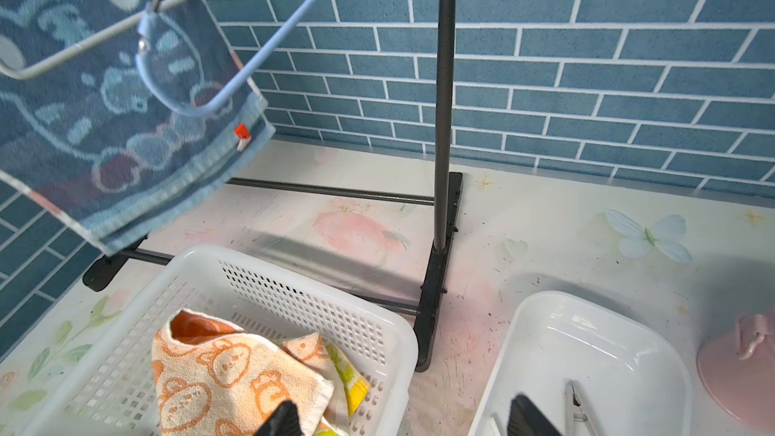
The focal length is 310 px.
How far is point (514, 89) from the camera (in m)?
0.495
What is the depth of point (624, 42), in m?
0.396
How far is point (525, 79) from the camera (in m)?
0.478
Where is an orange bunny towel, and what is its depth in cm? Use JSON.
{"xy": [225, 376], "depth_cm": 34.5}
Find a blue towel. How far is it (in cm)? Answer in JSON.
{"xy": [79, 137], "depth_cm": 33.5}
